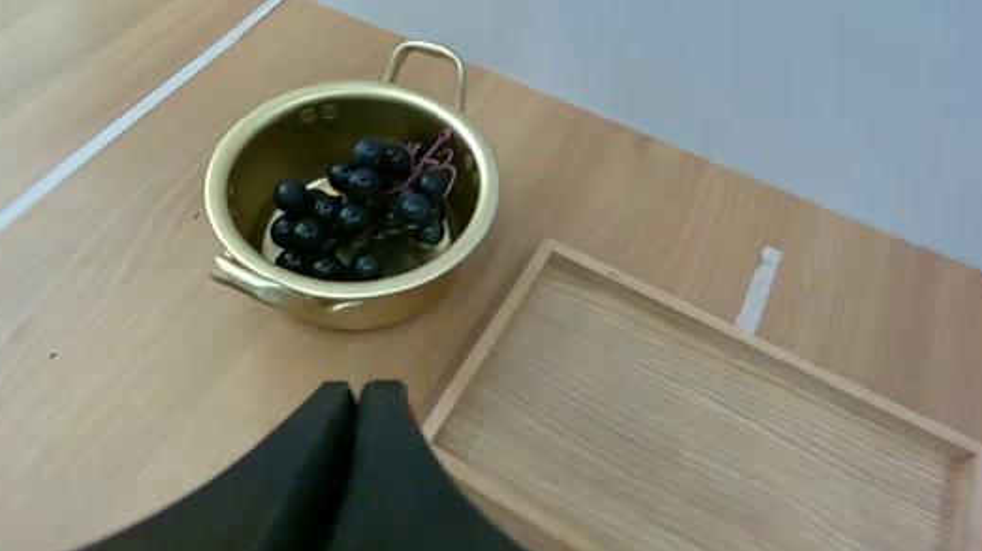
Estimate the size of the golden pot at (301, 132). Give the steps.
True size ≈ 15.8 cm
Edge pixels: (302, 88), (402, 318)
Size in pixels = √((402 - 302)² + (318 - 88)²) = 251 px
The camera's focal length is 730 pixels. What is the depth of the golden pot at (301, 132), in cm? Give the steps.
Depth = focal length · true size / size in pixels = 730 · 15.8 / 251 = 46.0 cm
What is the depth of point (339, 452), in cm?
9.5
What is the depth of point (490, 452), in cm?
37.9
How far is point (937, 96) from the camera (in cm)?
41.6
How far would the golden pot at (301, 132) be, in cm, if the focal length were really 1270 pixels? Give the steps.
Depth = focal length · true size / size in pixels = 1270 · 15.8 / 251 = 79.9 cm
